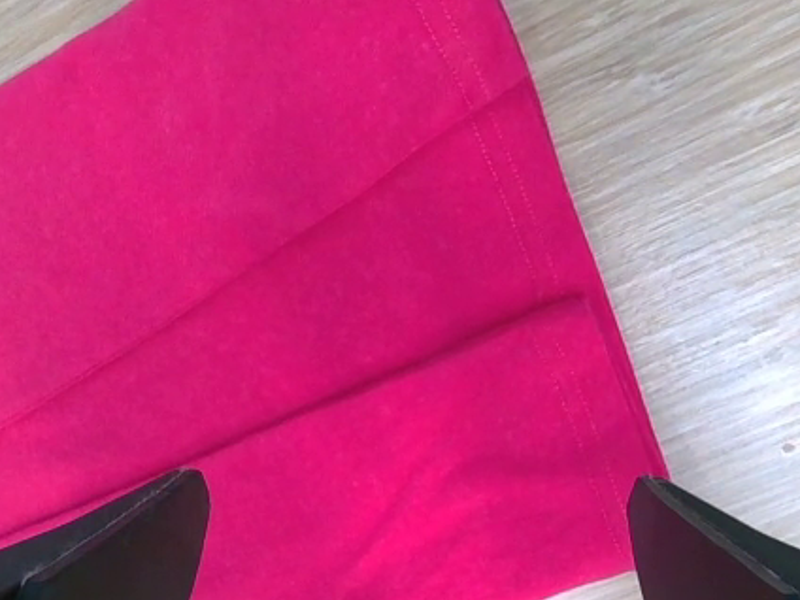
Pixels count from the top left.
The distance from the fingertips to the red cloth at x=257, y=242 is one hundred fifty millimetres.
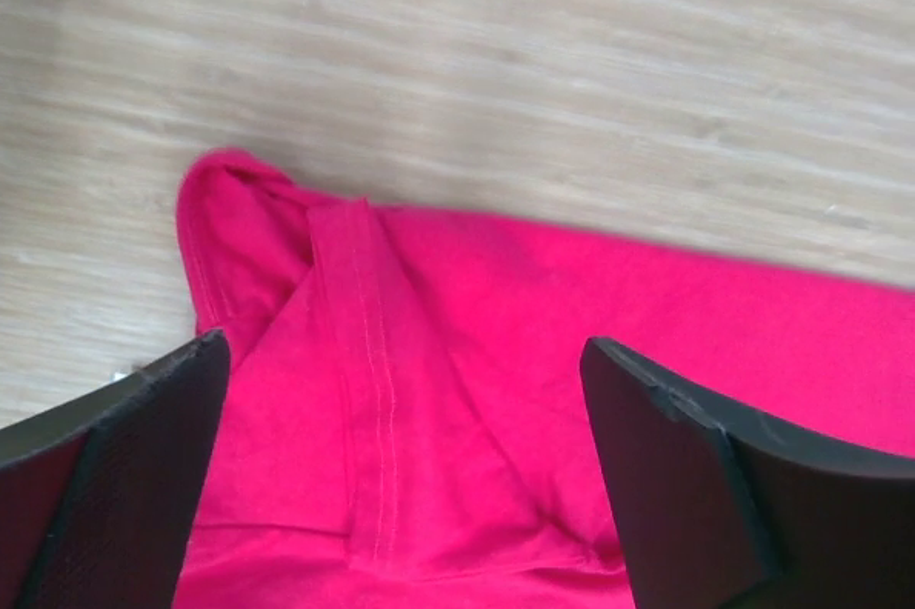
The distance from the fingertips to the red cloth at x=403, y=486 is one hundred fifty-six millimetres.
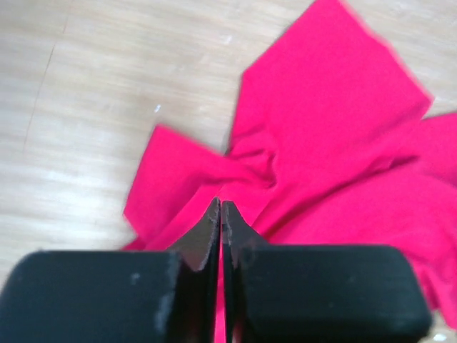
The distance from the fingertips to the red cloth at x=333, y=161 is one hundred ninety millimetres.
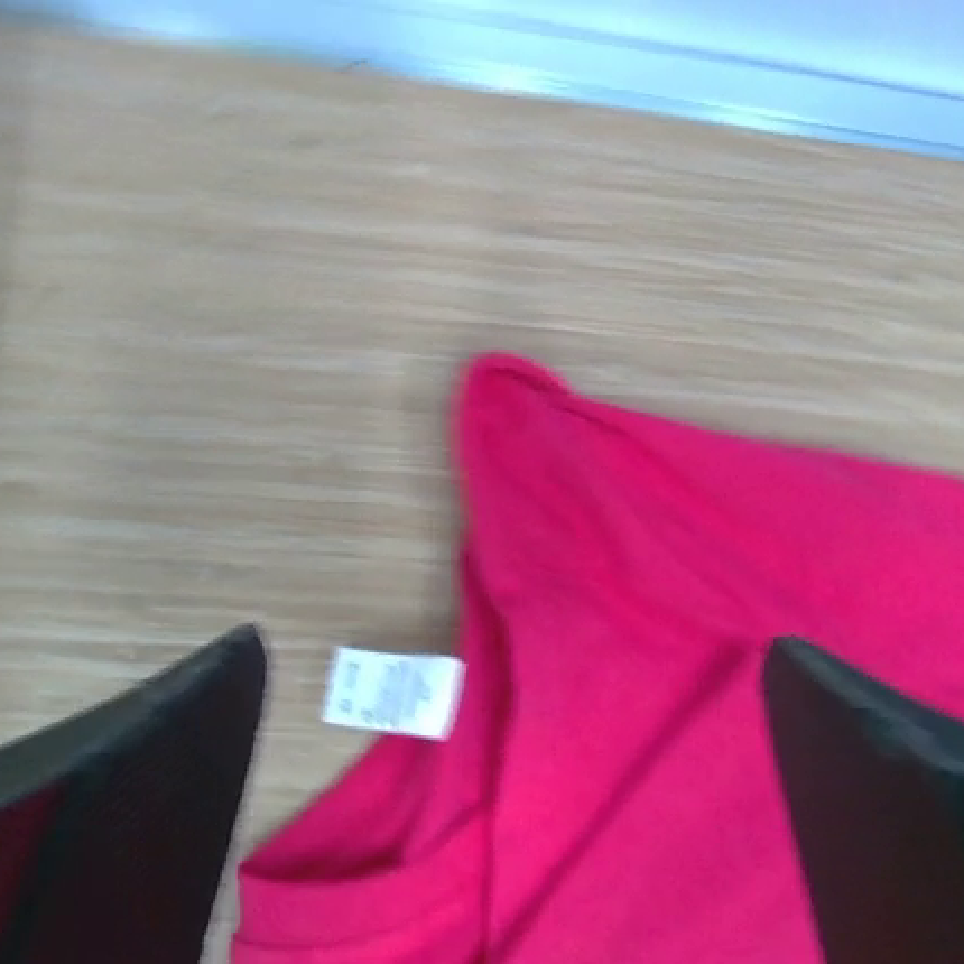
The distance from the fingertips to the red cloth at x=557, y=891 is one hundred seventy millimetres.
